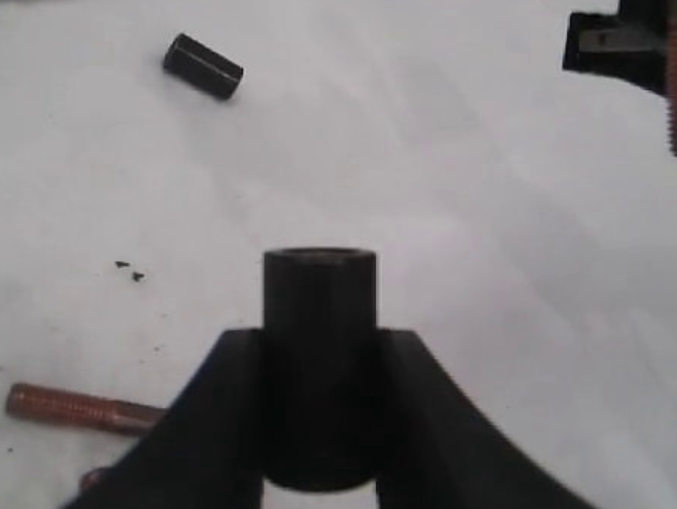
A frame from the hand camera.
(1) I need the actual distance from the black sleeve seen at (320,367) to the surface at (434,106), not the on-screen one. I need it in cm. Leave out the unit.
Solution: 40.2
(2) Camera distance of the black sleeve seen at (320,367)? I need it in cm. Leave out the unit.
Solution: 10.6
(3) What's the camera's distance to the surface at (560,40)? I need it in cm. Leave out the unit.
Solution: 71.9
(4) From the camera's viewpoint, is the surface at (38,57) closer in than the surface at (26,387)? Yes or no?
Solution: No
(5) Which is more close to camera, the surface at (421,6) or the surface at (255,149)?
Solution: surface at (255,149)
(6) Tell me how far into the scene the surface at (618,385) sits, measured from the camera. I need it in cm. Leave out the unit.
Solution: 43.2
(7) distance from camera to the surface at (434,106)? I need it in cm. Leave out the unit.
Solution: 48.7
